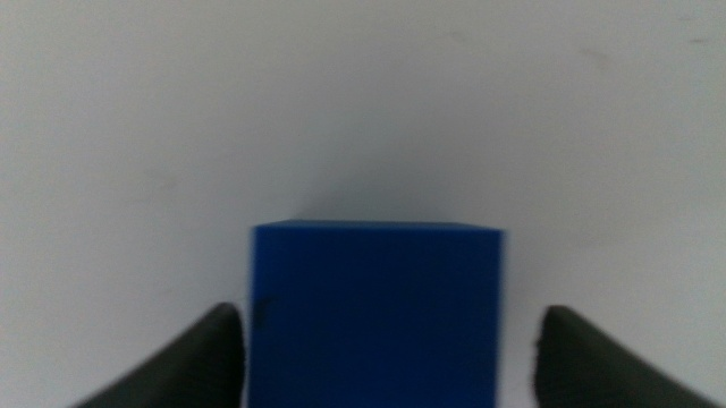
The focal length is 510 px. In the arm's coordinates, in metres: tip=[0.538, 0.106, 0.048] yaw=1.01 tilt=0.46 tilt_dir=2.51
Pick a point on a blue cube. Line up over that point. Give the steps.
Blue cube: pixel (377, 290)
Going straight down, the gripper lands at: (387, 344)
Error right in the image ~ -0.004 m
Error up in the image ~ 0.013 m
Image right, in the arm's axes = (cos(yaw), sin(yaw)) = (cos(1.01), sin(1.01)) = (0.532, 0.847)
Image up, in the arm's axes = (-sin(yaw), cos(yaw)) = (-0.847, 0.532)
Move = error right * image right + error up * image up = -0.004 * (0.532, 0.847) + 0.013 * (-0.847, 0.532) = (-0.013, 0.004) m
New position = tip + move = (0.538, 0.106) + (-0.013, 0.004) = (0.525, 0.110) m
Length of the move = sqrt((-0.013)**2 + 0.004**2) = 0.014 m
Lined up to begin with (within 0.02 m)? 0.014 < 0.02, so yes
